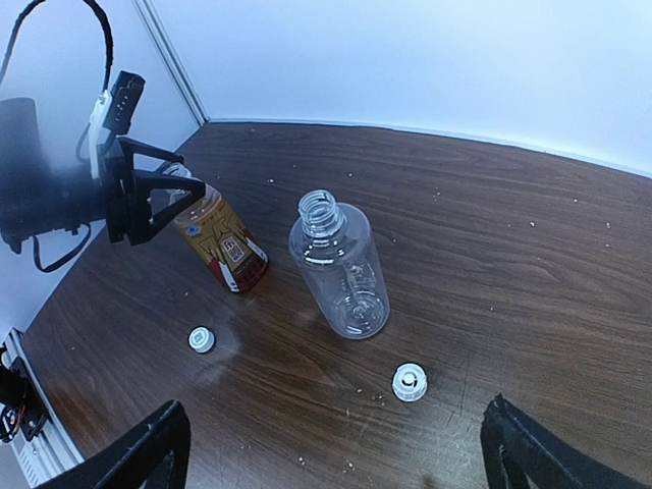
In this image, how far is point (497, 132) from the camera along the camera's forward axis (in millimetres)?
509

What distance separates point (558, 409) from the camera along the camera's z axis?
0.249 m

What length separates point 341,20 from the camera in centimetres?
49.3

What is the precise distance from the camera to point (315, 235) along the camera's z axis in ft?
0.840

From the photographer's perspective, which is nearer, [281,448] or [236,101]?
[281,448]

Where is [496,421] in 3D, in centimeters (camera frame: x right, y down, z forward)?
(4.8, 5.2, 8.3)

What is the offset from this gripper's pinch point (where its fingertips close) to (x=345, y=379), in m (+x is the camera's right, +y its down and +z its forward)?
(0.013, 0.084, 0.239)

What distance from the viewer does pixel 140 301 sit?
0.477 metres

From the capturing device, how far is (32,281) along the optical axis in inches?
21.01

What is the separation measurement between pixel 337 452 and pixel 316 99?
0.608 m

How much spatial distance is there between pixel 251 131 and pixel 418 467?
0.693m

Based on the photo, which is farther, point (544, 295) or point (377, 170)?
point (377, 170)

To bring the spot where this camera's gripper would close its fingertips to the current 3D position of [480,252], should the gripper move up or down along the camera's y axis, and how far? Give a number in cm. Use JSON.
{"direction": "up", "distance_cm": 4.3}

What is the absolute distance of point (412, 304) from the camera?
367mm

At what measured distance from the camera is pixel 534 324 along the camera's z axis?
31.0cm

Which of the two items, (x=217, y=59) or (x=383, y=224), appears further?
(x=217, y=59)

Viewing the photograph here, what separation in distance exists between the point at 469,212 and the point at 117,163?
0.406m

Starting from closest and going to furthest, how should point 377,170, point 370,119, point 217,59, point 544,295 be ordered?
1. point 544,295
2. point 377,170
3. point 370,119
4. point 217,59

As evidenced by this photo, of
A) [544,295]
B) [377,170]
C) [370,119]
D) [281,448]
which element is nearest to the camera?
[281,448]

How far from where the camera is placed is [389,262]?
0.411 metres

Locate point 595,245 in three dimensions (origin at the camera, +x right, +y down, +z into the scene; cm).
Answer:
(32.7, 0.3, 34.1)

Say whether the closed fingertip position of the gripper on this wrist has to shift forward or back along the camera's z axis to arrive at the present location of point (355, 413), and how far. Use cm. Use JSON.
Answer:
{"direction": "forward", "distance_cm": 21.4}

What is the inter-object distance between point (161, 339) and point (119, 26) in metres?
0.709

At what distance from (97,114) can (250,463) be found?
0.358m

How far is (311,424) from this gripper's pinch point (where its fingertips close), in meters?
0.250

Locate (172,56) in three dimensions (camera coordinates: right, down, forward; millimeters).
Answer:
(-398, -468, 722)

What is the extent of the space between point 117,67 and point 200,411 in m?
0.749
